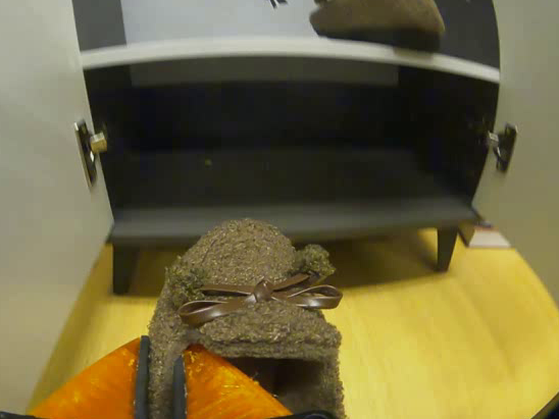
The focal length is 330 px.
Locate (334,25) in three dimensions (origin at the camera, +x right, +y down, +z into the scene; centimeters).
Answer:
(8.0, -22.8, 31.5)

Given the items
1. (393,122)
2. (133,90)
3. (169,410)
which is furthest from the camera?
(393,122)

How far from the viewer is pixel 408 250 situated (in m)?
0.49

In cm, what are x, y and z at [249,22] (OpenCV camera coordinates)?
(-2.3, -33.7, 44.7)

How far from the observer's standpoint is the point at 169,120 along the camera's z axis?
1.607 ft

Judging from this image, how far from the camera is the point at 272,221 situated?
0.33 m

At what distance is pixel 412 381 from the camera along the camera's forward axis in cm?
28.6

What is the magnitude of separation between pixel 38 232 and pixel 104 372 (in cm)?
12.6

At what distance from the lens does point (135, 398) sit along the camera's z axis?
0.261 feet

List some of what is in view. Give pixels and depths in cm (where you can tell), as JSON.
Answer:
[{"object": "yellow floor", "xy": [438, 368]}, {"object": "little brown bow", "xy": [261, 296], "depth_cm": 14.2}, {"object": "white shelf", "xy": [223, 50], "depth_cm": 23.3}, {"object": "shoe cabinet", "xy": [280, 210], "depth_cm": 34.8}]

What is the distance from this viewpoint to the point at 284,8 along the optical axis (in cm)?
44.4

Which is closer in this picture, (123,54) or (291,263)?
(291,263)

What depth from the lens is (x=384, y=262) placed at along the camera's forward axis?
46.1cm

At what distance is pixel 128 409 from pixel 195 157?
42.0 centimetres

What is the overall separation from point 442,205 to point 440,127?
14.3 cm

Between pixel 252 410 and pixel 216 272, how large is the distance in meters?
0.09

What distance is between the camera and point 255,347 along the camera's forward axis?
0.12 m

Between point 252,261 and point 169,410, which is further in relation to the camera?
point 252,261
